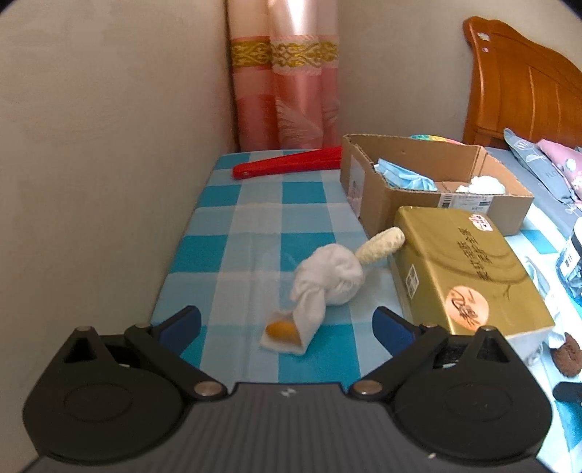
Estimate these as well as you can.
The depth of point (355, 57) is 86 cm.
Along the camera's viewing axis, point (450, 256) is 16 cm out.
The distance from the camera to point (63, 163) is 10 cm.
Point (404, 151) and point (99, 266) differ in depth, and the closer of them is point (99, 266).
